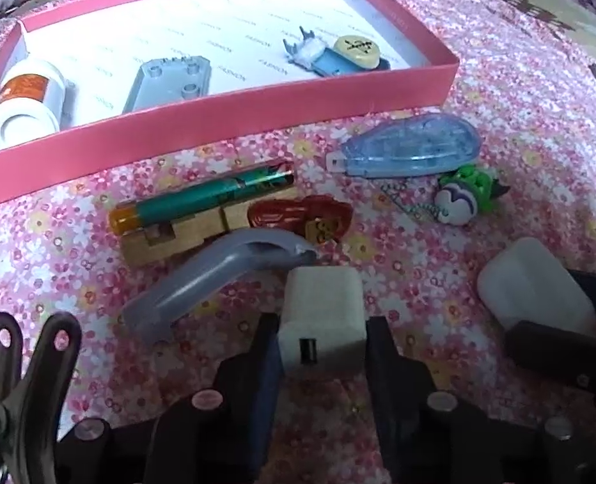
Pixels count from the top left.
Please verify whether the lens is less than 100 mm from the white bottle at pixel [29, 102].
no
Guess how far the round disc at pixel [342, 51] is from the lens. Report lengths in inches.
8.8 in
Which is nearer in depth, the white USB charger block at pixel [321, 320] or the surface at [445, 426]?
the surface at [445, 426]
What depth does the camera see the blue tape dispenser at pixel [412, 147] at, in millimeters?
181 mm
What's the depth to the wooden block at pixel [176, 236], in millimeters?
145 mm
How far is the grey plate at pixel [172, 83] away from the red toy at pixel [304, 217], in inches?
4.6 in
